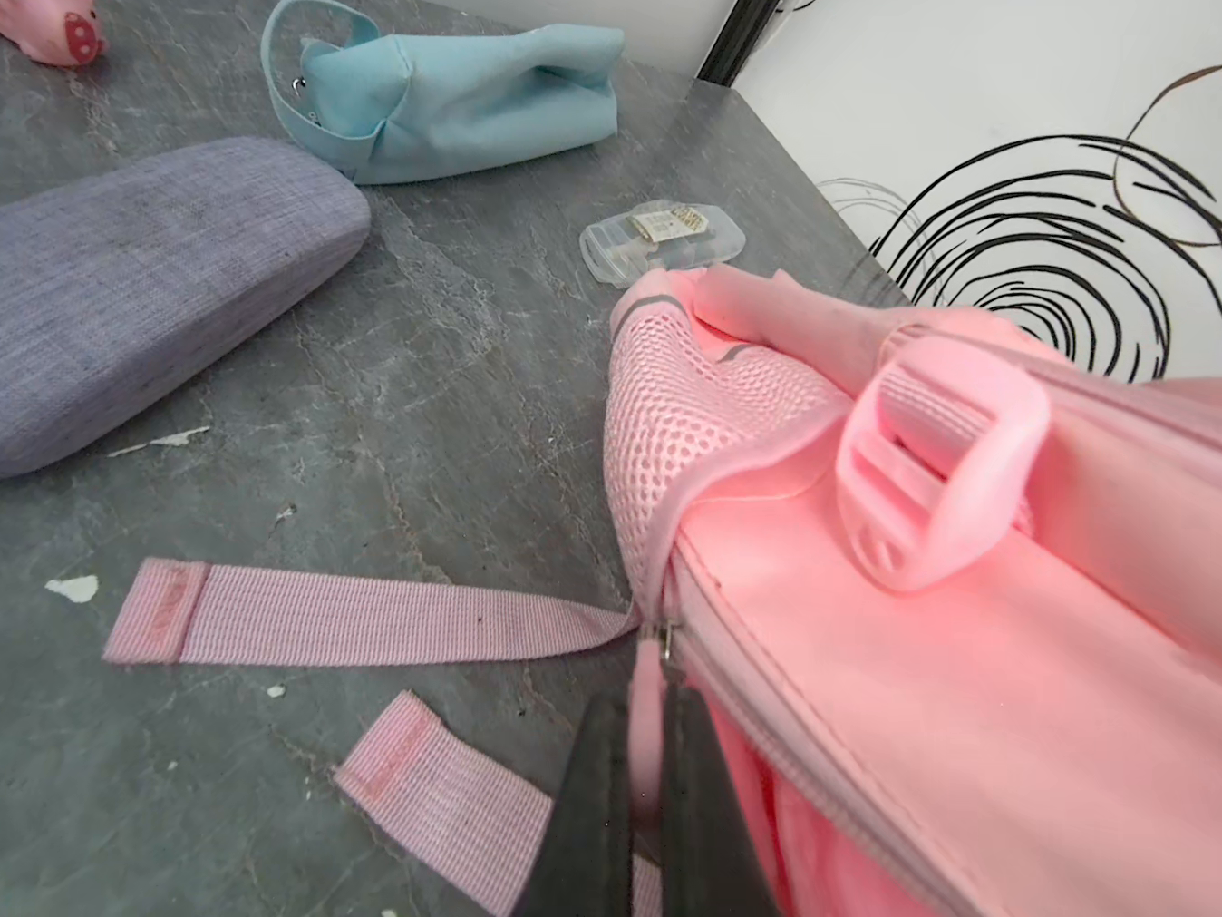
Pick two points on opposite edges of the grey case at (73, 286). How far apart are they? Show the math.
Real size: about 6.7 cm
Opposite edges: (35, 195), (129, 418)
Size in pixels = sqrt((129 - 35)^2 + (418 - 195)^2) = 242 px
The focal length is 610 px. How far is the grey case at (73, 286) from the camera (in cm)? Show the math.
Distance = focal length * real size / size in pixels = 610 * 6.7 / 242 = 16.9 cm
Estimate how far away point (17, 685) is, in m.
0.143
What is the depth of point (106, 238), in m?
0.179
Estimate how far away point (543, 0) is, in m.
0.563
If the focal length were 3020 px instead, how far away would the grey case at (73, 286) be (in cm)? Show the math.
Distance = focal length * real size / size in pixels = 3020 * 6.7 / 242 = 83.6 cm
